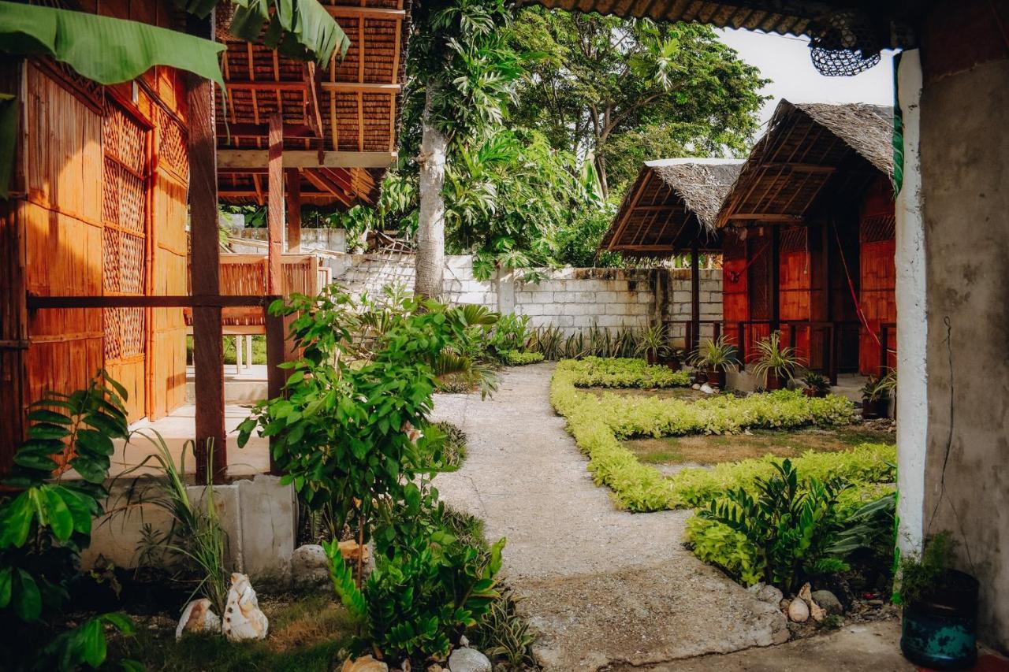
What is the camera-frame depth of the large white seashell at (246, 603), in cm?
319.1
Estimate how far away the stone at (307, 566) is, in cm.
375.0
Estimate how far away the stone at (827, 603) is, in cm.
344.3
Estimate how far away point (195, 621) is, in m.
3.22
